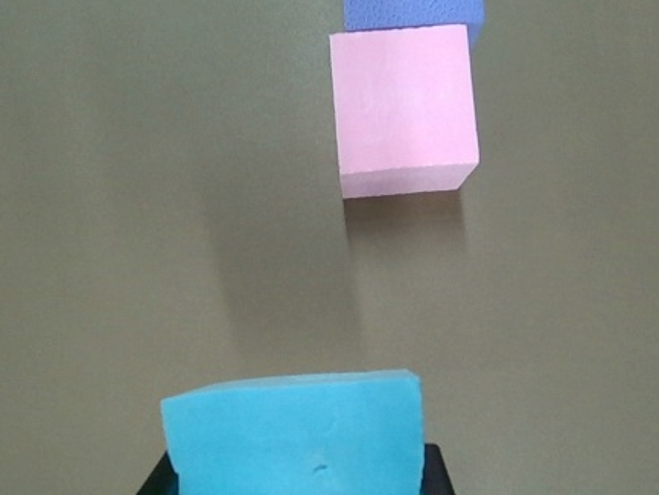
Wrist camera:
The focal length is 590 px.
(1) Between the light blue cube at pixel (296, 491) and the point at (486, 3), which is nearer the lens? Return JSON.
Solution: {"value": "light blue cube at pixel (296, 491)"}
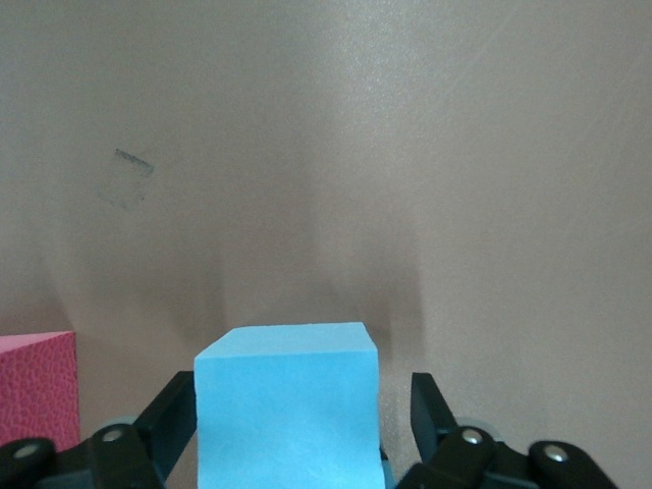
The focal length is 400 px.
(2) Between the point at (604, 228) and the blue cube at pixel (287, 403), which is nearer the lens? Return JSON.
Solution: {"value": "blue cube at pixel (287, 403)"}
